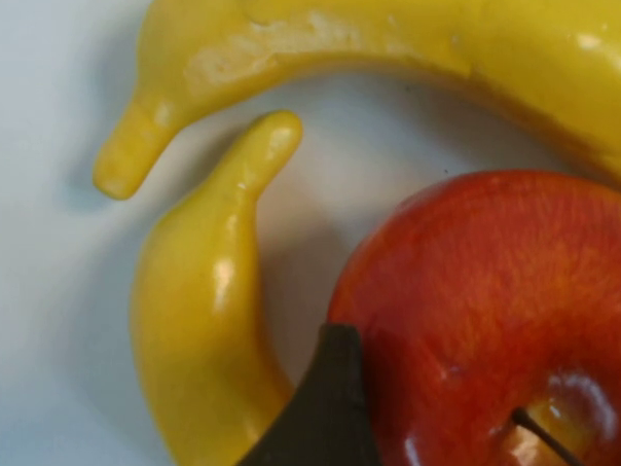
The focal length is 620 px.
| Euclidean distance the apple at pixel 500,307 to point 92,296 | 12.2 cm. |
| lens-to-point 92,296 distance | 18.1 cm. |
| the apple at pixel 500,307 depth (from camera) | 10.6 cm. |
| straight-line distance point 413,280 to point 594,62 | 6.7 cm. |
| point 413,280 z distance from camera | 11.0 cm. |
| point 427,282 z distance from camera | 10.9 cm. |
